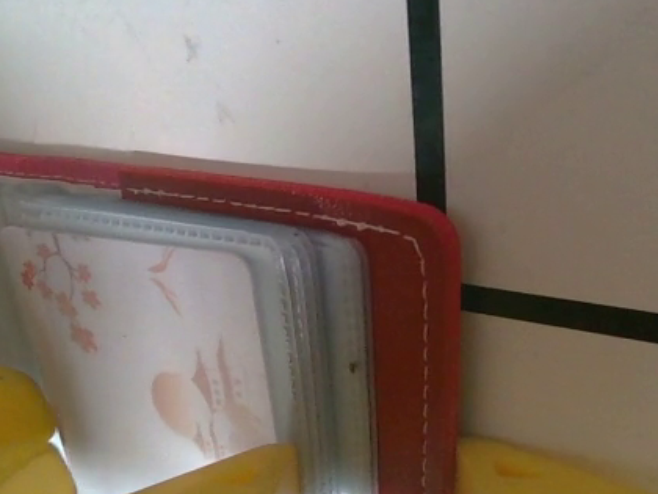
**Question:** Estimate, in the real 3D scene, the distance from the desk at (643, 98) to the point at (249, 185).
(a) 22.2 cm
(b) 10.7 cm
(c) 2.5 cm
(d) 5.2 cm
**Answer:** (d)

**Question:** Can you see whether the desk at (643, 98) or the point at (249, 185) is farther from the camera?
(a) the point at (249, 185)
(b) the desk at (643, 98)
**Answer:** (a)

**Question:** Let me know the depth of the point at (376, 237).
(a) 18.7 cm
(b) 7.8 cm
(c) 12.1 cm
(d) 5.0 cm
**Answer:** (b)

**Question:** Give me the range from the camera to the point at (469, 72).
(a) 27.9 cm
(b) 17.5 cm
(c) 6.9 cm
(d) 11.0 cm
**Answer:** (c)

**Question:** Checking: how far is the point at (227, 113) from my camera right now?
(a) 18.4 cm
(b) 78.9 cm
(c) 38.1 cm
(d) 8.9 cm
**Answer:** (d)

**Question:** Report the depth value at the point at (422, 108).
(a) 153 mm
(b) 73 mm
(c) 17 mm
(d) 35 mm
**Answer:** (b)

